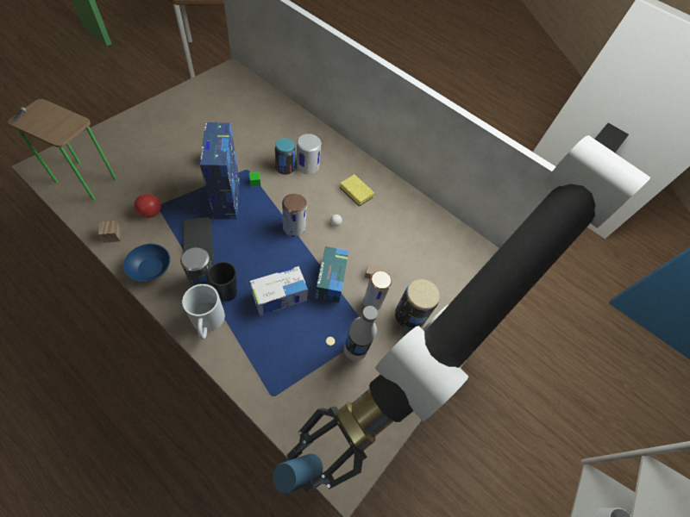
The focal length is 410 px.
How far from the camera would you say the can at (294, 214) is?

about 1.11 m

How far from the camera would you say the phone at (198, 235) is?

about 1.16 m

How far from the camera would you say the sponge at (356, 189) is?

about 1.29 m

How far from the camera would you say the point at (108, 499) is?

about 1.35 m

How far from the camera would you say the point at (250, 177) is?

about 1.26 m

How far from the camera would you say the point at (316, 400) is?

about 0.97 m

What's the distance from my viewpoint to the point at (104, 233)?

about 1.09 m

